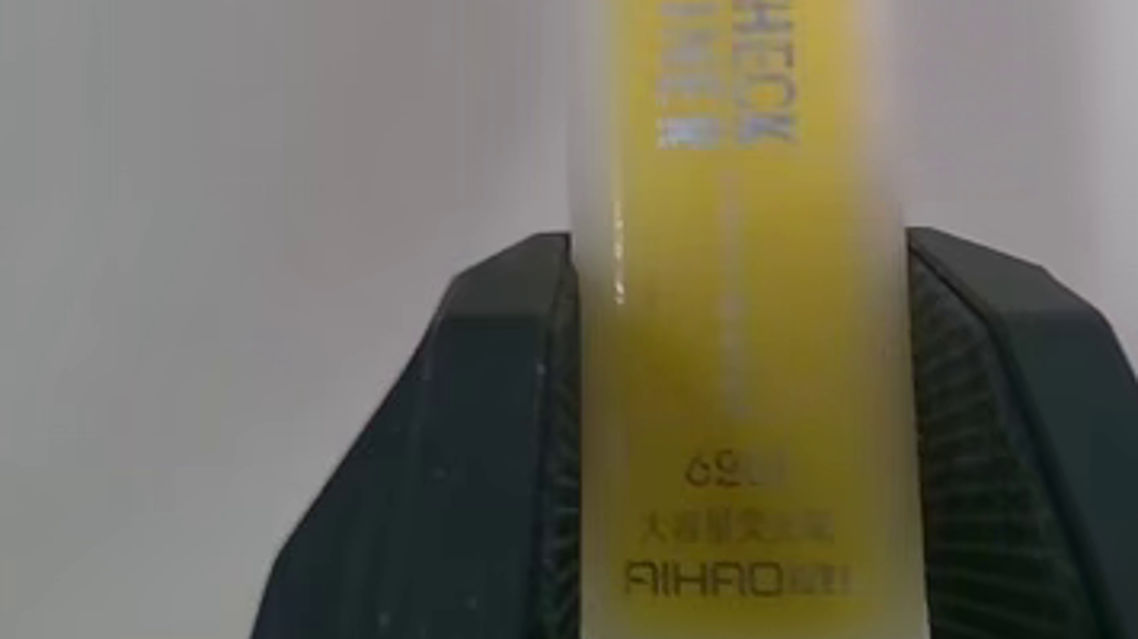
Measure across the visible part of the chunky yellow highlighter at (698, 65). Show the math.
Physical span ≈ 2.0 cm
Endpoints: (586, 68), (873, 61)
Apparent span = √((873 - 586)² + (68 - 61)²) = 287 px
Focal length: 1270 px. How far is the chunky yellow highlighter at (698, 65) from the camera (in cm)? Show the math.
Distance = focal length · physical span / apparent span = 1270 · 2.0 / 287 = 8.9 cm
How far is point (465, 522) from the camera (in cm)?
6.4
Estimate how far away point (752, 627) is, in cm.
8.5
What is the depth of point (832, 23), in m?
0.088
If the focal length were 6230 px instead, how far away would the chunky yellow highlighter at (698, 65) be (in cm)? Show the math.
Distance = focal length · physical span / apparent span = 6230 · 2.0 / 287 = 43.4 cm
